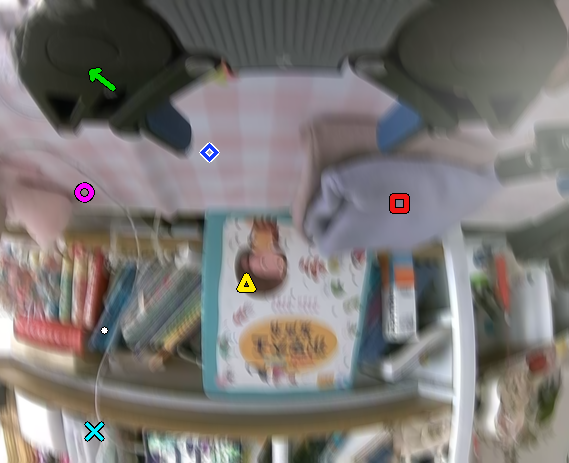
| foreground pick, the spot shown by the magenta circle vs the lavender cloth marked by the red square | The lavender cloth marked by the red square |
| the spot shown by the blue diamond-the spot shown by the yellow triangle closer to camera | The spot shown by the blue diamond |
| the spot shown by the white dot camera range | 0.43 m |
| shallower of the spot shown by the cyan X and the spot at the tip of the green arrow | The spot at the tip of the green arrow |
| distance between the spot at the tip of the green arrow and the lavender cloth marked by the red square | 0.24 m |
